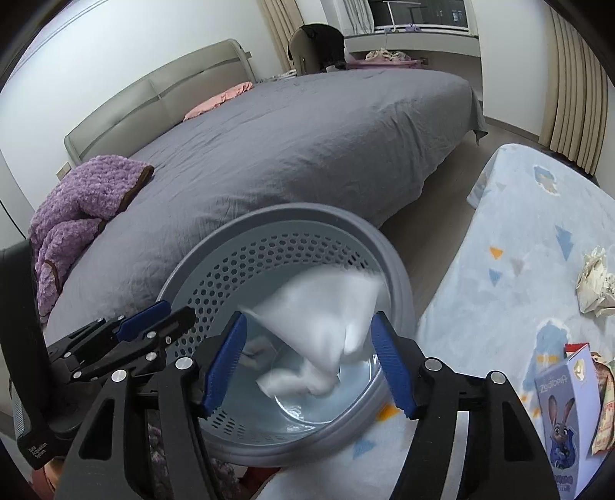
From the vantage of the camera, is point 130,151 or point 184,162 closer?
point 184,162

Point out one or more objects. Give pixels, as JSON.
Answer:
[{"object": "rabbit box", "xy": [565, 412]}, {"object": "tissue", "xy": [319, 327]}, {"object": "crumpled wad", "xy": [596, 285]}]

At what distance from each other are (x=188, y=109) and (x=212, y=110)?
488 mm

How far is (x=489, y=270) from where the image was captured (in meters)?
0.17

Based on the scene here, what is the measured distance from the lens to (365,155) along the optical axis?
0.44 metres

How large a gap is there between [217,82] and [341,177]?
209.8cm

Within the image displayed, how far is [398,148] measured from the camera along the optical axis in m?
0.49

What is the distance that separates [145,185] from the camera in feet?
1.79

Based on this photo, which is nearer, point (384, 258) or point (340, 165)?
point (384, 258)

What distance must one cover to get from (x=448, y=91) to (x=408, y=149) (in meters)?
0.40

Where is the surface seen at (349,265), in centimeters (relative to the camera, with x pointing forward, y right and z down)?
(27.6, 4.8, 0.4)

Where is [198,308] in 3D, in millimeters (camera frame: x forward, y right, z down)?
(286, -146, 61)

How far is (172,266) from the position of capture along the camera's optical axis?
305 mm

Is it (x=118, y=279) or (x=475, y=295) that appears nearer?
(x=475, y=295)

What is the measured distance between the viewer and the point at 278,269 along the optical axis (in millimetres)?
336

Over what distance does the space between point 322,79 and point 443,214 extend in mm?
858

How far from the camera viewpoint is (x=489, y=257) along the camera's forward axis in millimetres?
176

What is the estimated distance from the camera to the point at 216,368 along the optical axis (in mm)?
75
